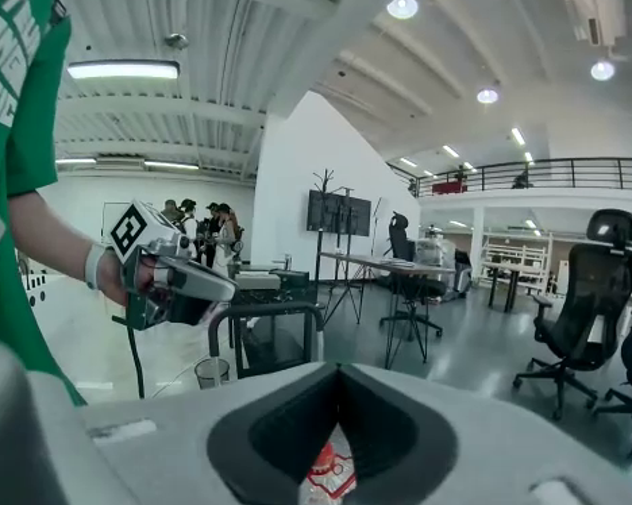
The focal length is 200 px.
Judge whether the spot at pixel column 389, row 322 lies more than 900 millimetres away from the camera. yes
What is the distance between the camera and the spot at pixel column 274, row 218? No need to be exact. 252 centimetres
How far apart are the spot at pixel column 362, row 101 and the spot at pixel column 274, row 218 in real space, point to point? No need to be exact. 586 centimetres
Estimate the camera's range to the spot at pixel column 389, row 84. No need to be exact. 478 centimetres
